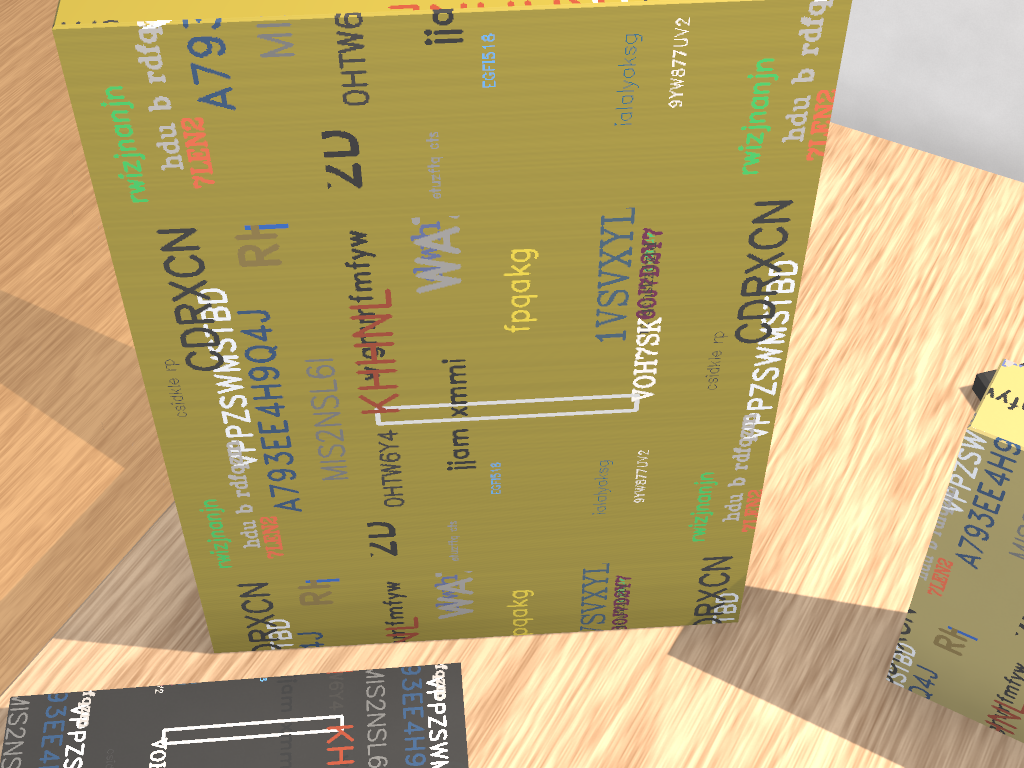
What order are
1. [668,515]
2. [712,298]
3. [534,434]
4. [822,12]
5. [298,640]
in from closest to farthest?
[822,12]
[712,298]
[534,434]
[668,515]
[298,640]

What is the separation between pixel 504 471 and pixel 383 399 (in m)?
0.057

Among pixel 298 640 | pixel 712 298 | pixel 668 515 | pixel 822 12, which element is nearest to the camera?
pixel 822 12

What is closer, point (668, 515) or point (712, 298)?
point (712, 298)

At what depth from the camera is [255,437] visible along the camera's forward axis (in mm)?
522

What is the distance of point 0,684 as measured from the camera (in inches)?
61.95

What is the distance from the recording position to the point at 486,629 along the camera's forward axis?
615mm

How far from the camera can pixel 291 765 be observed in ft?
1.870

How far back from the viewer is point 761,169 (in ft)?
1.480

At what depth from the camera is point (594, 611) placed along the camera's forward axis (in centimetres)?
61.1

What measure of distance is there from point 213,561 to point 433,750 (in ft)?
0.354

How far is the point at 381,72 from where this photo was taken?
417mm

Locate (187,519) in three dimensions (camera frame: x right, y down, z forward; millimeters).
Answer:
(-116, 49, 552)

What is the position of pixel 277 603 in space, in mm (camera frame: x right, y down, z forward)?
(-90, 84, 593)

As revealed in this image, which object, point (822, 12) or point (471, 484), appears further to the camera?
point (471, 484)

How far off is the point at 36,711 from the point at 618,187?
310mm

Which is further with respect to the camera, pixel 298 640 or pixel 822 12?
pixel 298 640

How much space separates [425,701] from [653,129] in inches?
10.08

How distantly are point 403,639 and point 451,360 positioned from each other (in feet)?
0.529

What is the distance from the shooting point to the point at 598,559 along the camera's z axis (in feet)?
1.923

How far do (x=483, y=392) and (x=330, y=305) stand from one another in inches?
2.52

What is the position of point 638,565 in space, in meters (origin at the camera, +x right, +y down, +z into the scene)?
(0.049, 0.070, 0.591)

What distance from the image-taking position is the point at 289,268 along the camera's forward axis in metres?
0.467
